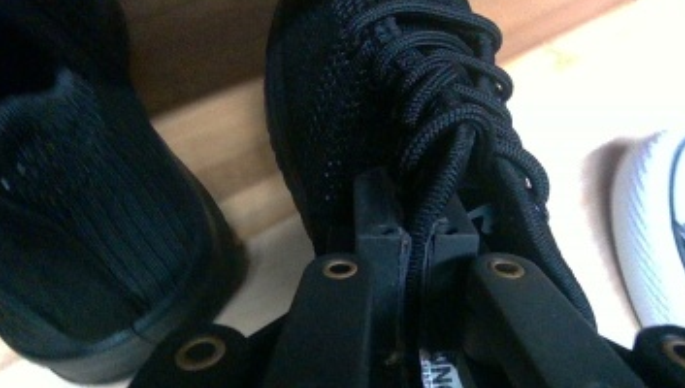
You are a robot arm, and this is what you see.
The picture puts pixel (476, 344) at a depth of 74 millimetres.
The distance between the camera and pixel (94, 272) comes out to 117 millimetres.
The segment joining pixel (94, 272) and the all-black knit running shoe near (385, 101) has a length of 92 millimetres.
